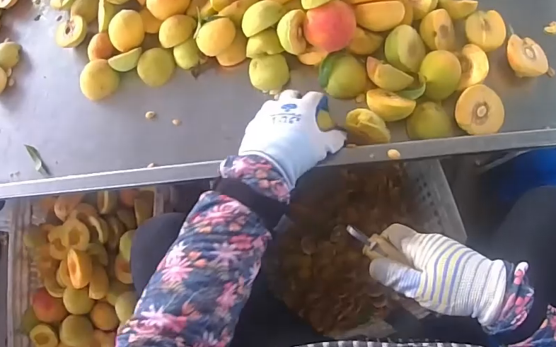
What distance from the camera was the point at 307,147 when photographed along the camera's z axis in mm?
457

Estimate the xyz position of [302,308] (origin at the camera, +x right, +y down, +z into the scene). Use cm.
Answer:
(4.9, 28.0, 86.8)

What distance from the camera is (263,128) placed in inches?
18.62

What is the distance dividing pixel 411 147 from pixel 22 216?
0.75m

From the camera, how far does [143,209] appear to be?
775 mm

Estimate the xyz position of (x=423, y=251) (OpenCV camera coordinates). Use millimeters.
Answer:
(135, 73, 386)

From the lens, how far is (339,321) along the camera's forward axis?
852 millimetres

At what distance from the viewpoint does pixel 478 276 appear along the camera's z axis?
13.89 inches

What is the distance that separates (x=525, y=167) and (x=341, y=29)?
0.45 metres

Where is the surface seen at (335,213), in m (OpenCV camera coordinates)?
(0.120, 0.084, 0.909)

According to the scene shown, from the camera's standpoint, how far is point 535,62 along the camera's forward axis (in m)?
0.52

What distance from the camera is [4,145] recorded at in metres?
0.65

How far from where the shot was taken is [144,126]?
1.997 ft

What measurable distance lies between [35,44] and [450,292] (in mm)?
791

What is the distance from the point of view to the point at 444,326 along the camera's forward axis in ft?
1.60
